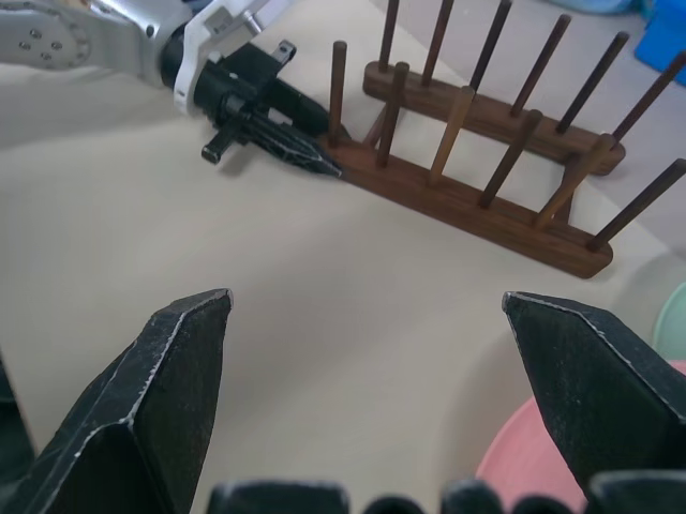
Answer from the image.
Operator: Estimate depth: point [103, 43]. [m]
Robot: It's roughly 0.275 metres from the lens.
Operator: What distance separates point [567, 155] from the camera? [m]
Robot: About 0.324 metres from the camera.
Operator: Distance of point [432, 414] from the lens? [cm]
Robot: It's roughly 23.1 centimetres from the lens.
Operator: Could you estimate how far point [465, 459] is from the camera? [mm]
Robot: Maybe 221 millimetres.
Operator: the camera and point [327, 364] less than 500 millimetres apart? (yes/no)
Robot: Yes.
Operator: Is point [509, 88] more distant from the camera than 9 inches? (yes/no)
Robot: Yes.
